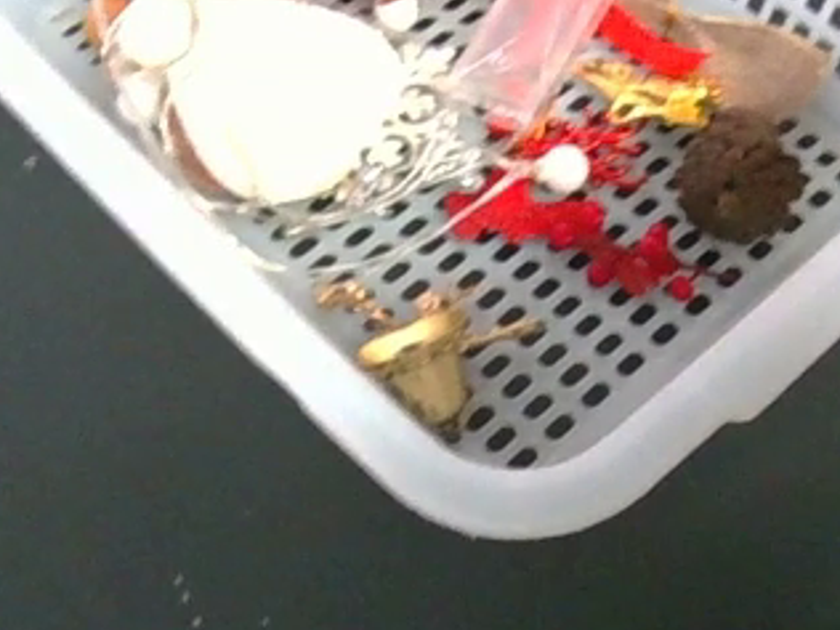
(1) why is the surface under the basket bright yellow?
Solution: it isn't yellow, the surface under the basket is very dark, almost black.
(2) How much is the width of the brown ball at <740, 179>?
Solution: The true width of the brown ball at <740, 179> is 3 centimeters.
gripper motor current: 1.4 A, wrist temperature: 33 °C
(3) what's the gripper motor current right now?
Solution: 1.4 A
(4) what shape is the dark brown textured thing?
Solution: roughly round, like a ball
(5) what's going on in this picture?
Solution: a pale plastic basket with a holey bottom sits on a dark surface, holding a mix of small decorations in red, gold, brown and white.
